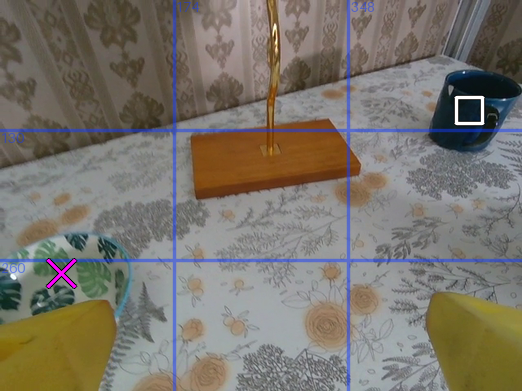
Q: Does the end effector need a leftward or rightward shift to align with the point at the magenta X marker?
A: left
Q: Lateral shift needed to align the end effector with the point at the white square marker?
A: 0.258 m to the right
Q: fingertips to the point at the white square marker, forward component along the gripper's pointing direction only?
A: 0.339 m
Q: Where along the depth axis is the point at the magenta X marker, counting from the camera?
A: 0.286 m
